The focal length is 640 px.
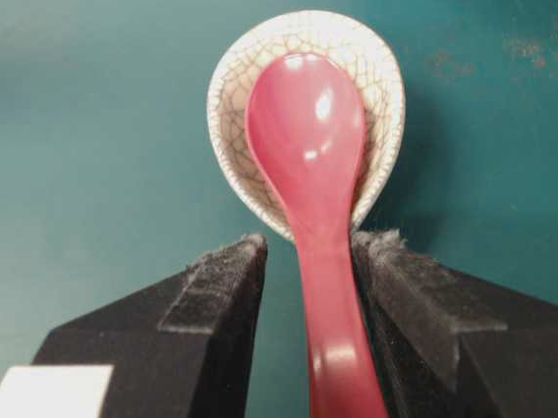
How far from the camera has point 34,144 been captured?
0.788 feet

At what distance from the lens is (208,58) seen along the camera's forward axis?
25.0 cm

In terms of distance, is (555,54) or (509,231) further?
(555,54)

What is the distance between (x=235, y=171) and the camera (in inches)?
7.61

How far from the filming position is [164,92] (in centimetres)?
24.4

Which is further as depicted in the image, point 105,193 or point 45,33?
point 45,33

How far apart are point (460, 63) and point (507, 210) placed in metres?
0.06

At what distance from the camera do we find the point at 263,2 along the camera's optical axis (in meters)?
0.26

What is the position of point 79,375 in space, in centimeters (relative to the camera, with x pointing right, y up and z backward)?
(-2.6, -2.1, -8.2)

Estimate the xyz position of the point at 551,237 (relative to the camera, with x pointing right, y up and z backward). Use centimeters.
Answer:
(8.1, -0.9, -19.1)

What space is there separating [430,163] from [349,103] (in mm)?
37

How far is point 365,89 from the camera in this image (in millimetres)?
198

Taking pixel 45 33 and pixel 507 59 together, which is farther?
pixel 45 33

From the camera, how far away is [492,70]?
22.6cm

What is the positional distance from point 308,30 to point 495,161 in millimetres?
73

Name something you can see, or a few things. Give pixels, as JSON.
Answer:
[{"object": "handle", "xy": [336, 326]}]

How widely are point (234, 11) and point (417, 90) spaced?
0.09 m

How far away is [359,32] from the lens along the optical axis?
0.651ft
